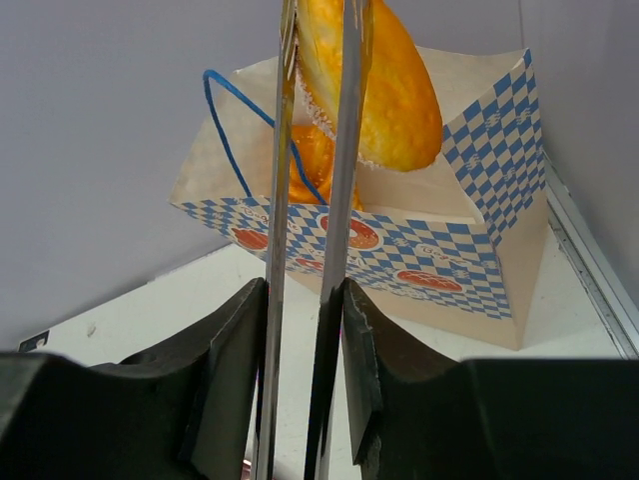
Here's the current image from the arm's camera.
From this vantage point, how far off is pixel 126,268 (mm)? 737
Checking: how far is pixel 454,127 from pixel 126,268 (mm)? 680
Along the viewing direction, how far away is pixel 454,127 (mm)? 241
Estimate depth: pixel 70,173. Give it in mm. 524
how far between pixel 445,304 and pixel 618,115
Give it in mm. 213
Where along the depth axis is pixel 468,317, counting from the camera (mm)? 384
